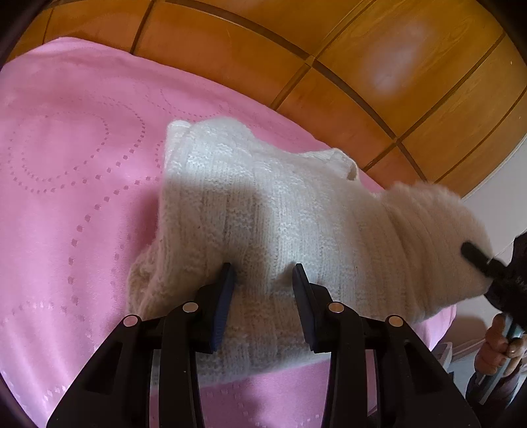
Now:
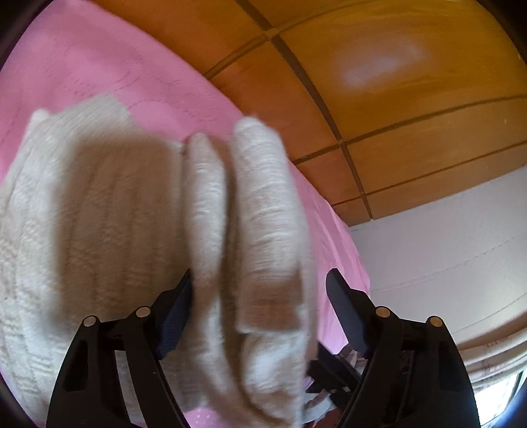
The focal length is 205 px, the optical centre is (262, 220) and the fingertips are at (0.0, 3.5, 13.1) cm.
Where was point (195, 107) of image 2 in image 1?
[280, 131]
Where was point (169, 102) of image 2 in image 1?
[263, 127]
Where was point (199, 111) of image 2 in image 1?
[283, 133]
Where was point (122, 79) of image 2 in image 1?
[220, 111]
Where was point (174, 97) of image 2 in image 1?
[263, 124]
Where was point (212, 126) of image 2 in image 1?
[300, 144]
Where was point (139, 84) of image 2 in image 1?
[235, 115]
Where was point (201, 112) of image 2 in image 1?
[285, 134]
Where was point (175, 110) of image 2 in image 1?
[269, 132]
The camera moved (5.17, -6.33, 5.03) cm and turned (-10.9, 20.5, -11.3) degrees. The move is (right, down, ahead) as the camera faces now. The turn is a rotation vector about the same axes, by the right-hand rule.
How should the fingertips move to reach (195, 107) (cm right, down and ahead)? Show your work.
Same point in image 1: (280, 131)
Lens distortion: too large to triangulate
Depth by eye: about 26.7 cm
Right of the camera: about -10.3 cm
Down from the camera: about -17.3 cm
From the fingertips = (right, down, depth) - fingertips = (-10.3, -17.3, 26.7) - (0.0, 3.5, 13.1) = (-10.3, -20.8, 13.6) cm
Between the fingers? no
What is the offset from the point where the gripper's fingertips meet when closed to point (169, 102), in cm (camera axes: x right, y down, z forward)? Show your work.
Same point in image 1: (263, 127)
Lens distortion: too large to triangulate
Depth by eye: about 22.0 cm
Right of the camera: about -12.5 cm
Down from the camera: about -15.8 cm
From the fingertips = (right, down, depth) - fingertips = (-12.5, -15.8, 22.0) - (0.0, 3.5, 13.1) = (-12.5, -19.3, 8.9) cm
Between the fingers? no
